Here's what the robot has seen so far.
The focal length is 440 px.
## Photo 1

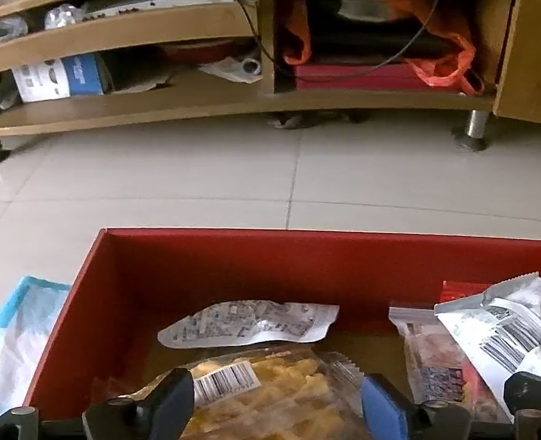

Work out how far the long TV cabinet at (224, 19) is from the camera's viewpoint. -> Its depth is about 63.7 centimetres.
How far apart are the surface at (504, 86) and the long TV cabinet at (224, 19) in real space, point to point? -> That's roughly 47.2 centimetres.
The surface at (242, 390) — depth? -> Close to 15.3 centimetres.
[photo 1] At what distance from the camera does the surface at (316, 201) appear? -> Depth: 74.1 centimetres.
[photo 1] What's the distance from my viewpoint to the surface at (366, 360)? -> I'd say 23.1 centimetres.
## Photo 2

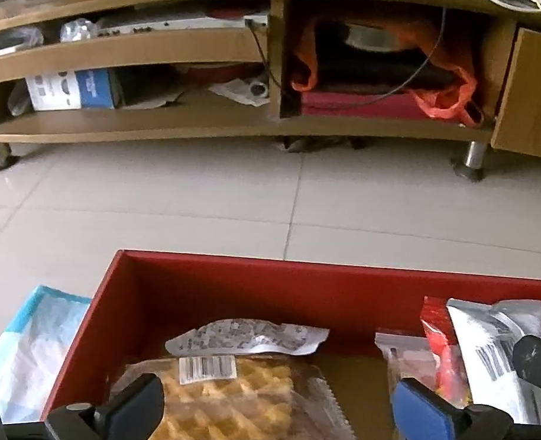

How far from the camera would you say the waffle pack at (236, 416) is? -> Roughly 17.0 centimetres.
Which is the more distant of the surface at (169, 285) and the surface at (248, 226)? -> Farther: the surface at (248, 226)
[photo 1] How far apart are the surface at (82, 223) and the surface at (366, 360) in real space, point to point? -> I'd say 65.4 centimetres.
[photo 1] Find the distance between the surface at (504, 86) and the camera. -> Close to 66.2 centimetres.
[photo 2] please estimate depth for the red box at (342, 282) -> It's roughly 24.2 centimetres from the lens.
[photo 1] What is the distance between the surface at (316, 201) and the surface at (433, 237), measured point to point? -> It's about 53.0 centimetres.
